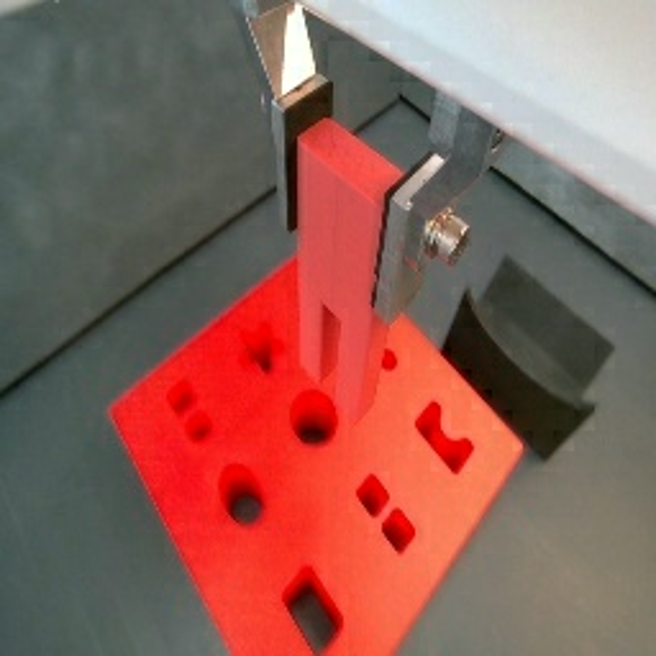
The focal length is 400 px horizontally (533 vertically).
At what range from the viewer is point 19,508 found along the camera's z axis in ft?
1.041

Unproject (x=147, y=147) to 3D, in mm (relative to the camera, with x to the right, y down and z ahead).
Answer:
(-176, -141, 407)

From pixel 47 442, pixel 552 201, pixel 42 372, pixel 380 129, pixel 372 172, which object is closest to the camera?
pixel 372 172

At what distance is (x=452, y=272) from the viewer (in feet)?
1.481

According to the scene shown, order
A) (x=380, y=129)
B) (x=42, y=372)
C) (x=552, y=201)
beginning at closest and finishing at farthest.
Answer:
1. (x=42, y=372)
2. (x=552, y=201)
3. (x=380, y=129)

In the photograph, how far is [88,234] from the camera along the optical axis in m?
0.383

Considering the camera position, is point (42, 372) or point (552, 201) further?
point (552, 201)

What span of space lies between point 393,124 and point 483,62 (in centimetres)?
53.9

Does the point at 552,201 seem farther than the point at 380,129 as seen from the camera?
No

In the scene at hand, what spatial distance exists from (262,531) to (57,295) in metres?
0.263

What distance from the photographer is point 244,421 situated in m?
0.306

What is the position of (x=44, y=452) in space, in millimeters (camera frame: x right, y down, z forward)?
(-234, 78, 338)

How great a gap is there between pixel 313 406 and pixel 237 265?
17.1cm

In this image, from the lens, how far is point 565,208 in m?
0.492

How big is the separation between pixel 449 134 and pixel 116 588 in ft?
1.062

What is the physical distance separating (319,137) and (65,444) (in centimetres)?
32.9

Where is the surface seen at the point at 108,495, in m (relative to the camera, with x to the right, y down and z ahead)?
(-0.172, 0.101, 0.325)

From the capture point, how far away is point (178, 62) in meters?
0.415

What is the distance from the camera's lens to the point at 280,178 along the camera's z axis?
0.445 ft

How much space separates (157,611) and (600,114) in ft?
1.091

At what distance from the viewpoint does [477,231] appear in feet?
1.585

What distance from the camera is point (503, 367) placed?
0.345m
